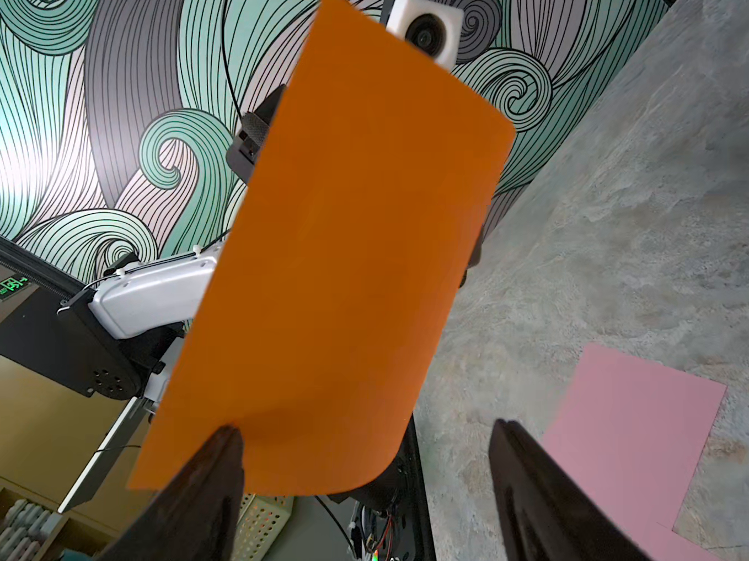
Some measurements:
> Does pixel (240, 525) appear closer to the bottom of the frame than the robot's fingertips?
Yes.
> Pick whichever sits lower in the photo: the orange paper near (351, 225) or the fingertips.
In the photo, the fingertips appear lower than the orange paper near (351, 225).
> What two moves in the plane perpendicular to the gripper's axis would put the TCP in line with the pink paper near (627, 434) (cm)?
Move 21.2 centimetres right and 18.0 centimetres down.
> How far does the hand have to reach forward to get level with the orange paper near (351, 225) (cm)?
Looks like 2.1 centimetres.
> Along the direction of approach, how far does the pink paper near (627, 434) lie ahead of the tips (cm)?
About 13.7 centimetres along the axis.
